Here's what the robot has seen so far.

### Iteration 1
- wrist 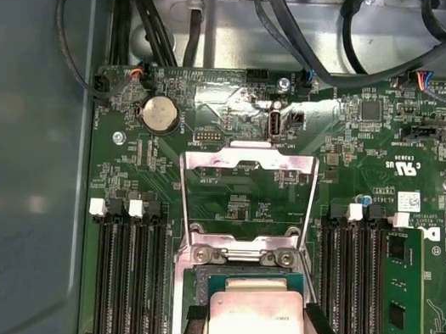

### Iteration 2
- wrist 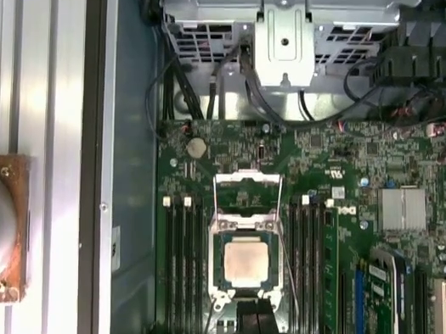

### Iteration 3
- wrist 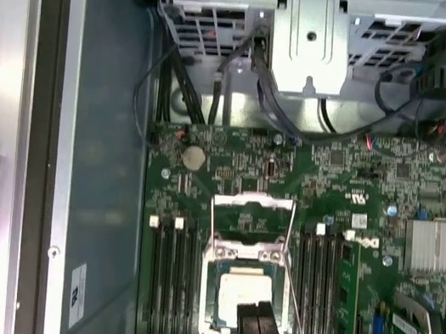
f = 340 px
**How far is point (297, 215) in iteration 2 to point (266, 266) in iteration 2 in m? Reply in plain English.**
0.059 m

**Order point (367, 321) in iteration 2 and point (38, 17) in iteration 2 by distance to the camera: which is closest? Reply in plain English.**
That's point (367, 321) in iteration 2.

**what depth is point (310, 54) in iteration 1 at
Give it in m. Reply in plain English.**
Roughly 0.163 m.

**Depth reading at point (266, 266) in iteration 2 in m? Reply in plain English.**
Its depth is about 0.328 m.

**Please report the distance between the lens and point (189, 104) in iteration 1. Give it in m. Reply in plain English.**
It's roughly 0.200 m from the lens.

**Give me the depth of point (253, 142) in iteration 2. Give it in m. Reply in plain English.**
Its depth is about 0.348 m.

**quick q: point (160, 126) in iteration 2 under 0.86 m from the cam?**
yes

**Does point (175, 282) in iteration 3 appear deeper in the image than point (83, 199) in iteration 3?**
yes

